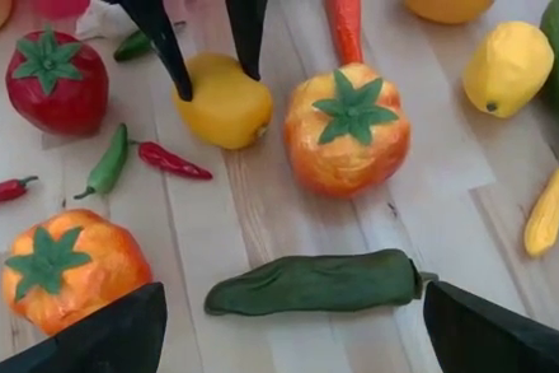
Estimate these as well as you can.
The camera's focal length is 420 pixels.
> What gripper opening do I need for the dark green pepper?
The real width of the dark green pepper is roughly 3.1 cm.
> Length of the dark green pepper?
At full length, the dark green pepper measures close to 13.7 cm.
